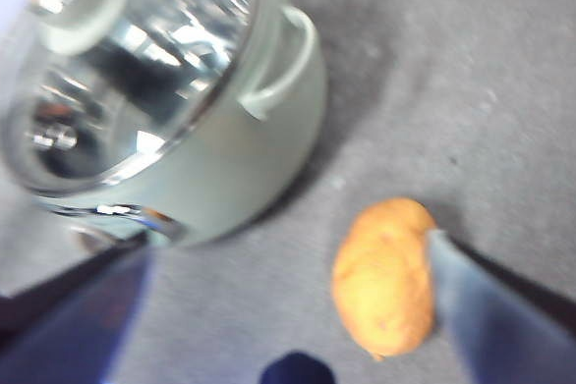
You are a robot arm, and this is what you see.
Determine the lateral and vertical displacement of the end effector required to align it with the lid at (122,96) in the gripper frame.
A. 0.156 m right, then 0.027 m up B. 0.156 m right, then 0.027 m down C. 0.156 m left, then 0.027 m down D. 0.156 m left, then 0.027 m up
C. 0.156 m left, then 0.027 m down

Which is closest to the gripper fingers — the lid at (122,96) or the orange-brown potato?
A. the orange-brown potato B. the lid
A. the orange-brown potato

